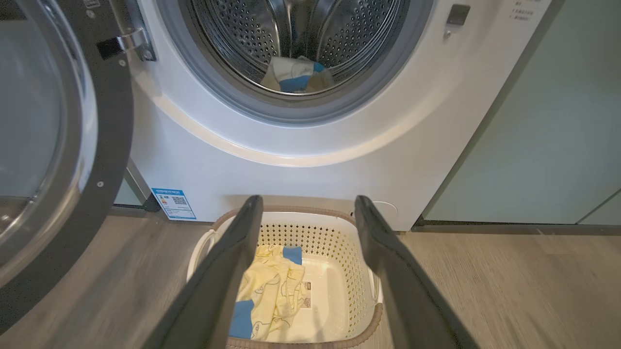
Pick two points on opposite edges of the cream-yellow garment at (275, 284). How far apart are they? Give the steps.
Physical size ~ 14.1 cm
Opposite edges: (252, 331), (288, 259)
Size in the image = sqrt((288 - 252)**2 + (331 - 259)**2) = 80 px
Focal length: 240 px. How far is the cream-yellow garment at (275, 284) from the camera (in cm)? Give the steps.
Distance from the camera = focal length * physical size / size in the image = 240 * 14.1 / 80 = 42.3 cm
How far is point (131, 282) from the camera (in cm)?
49.4
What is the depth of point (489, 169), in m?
0.434
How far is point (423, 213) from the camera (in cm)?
54.4
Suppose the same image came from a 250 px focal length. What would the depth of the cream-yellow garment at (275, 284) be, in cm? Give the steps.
Distance from the camera = focal length * physical size / size in the image = 250 * 14.1 / 80 = 44.1 cm
